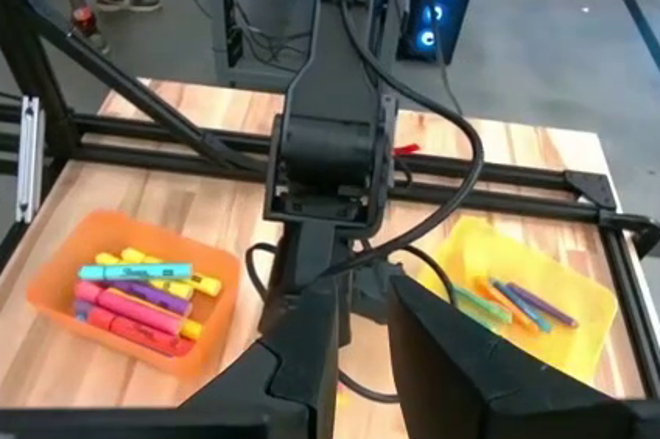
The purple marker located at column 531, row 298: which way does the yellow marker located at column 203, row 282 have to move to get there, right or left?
Right.
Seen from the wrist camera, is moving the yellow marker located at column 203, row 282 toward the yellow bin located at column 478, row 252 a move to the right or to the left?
Right.
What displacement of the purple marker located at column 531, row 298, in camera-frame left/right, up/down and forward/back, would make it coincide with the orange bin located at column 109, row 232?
490 millimeters left / 77 millimeters up / 13 millimeters back.
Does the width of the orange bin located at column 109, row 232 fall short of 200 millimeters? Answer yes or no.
Yes.
